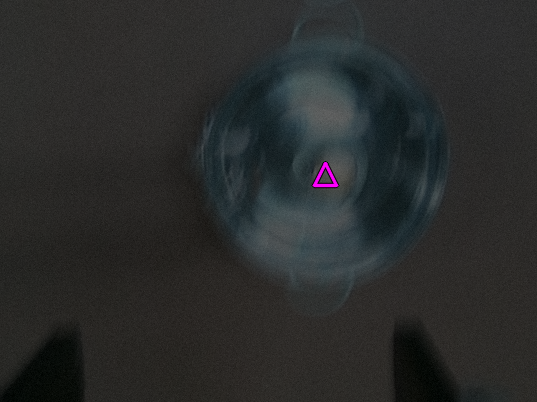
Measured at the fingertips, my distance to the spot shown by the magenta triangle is 31.0cm.
